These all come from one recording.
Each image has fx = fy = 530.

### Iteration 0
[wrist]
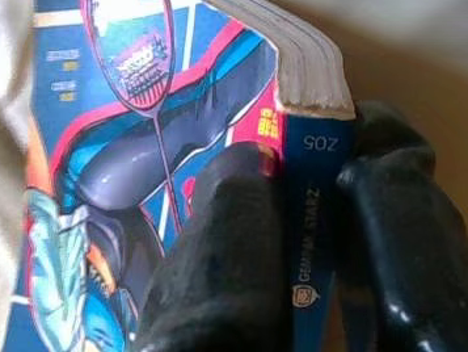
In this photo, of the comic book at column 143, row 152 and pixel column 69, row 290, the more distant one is pixel column 69, row 290.

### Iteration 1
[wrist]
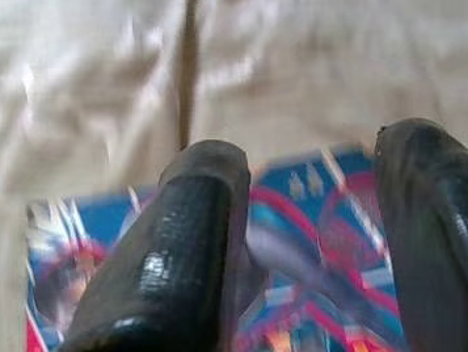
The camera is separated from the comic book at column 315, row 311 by 0.266 m.
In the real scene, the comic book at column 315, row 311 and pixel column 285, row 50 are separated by 0.171 m, point to point.
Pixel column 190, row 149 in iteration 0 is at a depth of 0.160 m.

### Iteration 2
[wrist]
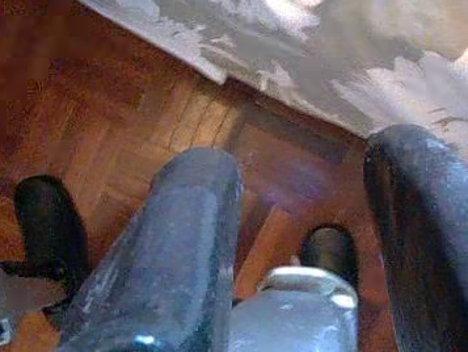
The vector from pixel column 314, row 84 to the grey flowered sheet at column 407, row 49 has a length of 0.105 m.
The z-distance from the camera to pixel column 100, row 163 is 0.698 m.
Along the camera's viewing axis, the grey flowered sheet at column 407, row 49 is 0.247 m out.

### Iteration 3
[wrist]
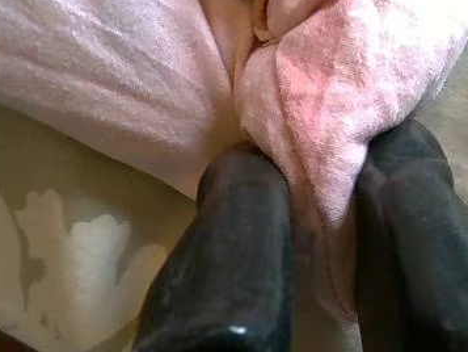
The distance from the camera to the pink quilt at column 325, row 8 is 0.082 m.
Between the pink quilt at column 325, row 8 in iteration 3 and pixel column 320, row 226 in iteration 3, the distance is 0.034 m.
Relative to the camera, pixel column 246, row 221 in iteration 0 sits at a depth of 0.065 m.

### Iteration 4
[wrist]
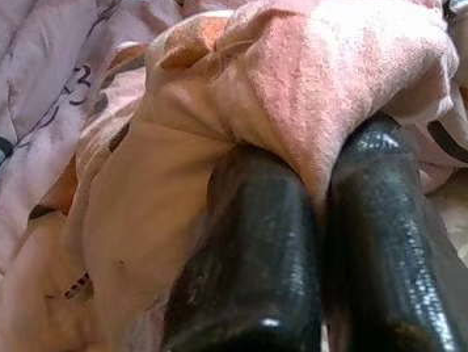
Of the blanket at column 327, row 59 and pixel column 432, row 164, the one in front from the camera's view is the blanket at column 327, row 59.
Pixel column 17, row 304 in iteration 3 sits 0.119 m from the camera.
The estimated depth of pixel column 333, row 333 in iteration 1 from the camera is 0.259 m.

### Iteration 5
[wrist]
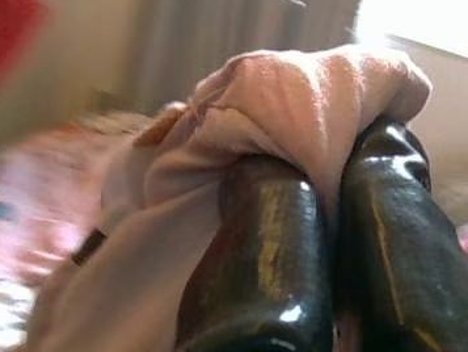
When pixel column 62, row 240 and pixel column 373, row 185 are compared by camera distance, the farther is pixel column 62, row 240.
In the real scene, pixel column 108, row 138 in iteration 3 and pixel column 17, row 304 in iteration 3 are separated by 0.051 m, point to point.
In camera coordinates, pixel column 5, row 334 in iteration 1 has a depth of 0.318 m.
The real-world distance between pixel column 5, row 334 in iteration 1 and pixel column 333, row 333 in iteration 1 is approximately 0.192 m.
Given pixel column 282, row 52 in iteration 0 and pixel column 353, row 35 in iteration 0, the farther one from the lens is pixel column 353, row 35 in iteration 0.
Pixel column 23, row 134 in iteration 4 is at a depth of 0.446 m.
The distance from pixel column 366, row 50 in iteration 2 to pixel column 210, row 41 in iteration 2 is 0.161 m.
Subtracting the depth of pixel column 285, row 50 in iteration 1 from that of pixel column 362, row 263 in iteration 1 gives -0.076 m.
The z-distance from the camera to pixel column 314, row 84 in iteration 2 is 0.348 m.
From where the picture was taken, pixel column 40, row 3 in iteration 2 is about 0.701 m away.
